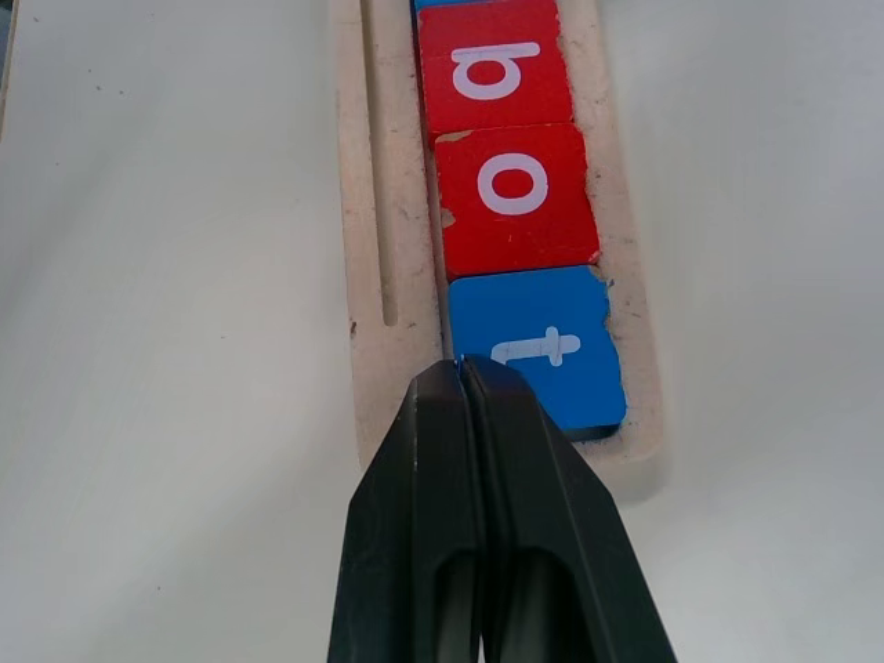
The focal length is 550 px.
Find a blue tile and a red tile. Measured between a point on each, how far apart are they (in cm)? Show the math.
Blue tile: at (532, 321), depth ≈ 10.4 cm
Red tile: at (517, 213), depth ≈ 10.8 cm
Gap in the image plane ≈ 2.1 cm
Depth gap = 10.8 - 10.4 = 0.4 cm
Straight-line distance = sqrt(gap in the image plane^2 + depth gap^2) = sqrt(2.1^2 + 0.4^2) = 2.1 cm
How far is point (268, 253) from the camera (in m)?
0.124
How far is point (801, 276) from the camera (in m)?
0.115
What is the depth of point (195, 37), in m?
0.139
